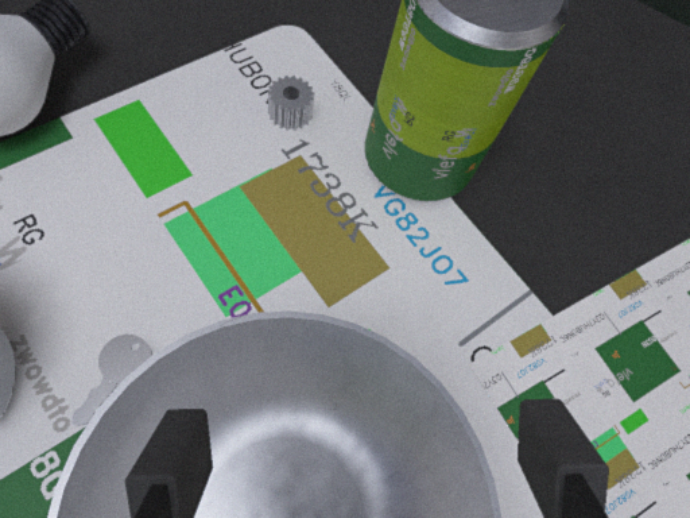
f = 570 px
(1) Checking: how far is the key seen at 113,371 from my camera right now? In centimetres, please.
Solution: 25.7cm.
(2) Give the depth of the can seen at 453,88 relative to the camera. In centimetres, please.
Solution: 23.6cm.
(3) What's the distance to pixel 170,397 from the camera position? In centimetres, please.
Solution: 23.8cm.
